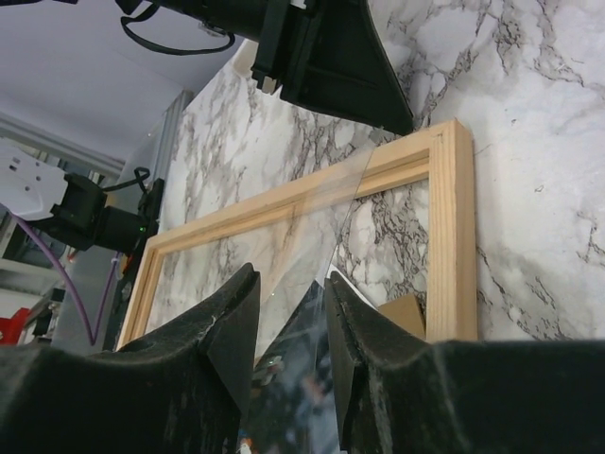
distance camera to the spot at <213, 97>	56 cm.
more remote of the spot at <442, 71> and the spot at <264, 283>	The spot at <264, 283>.
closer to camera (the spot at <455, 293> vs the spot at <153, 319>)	The spot at <455, 293>.
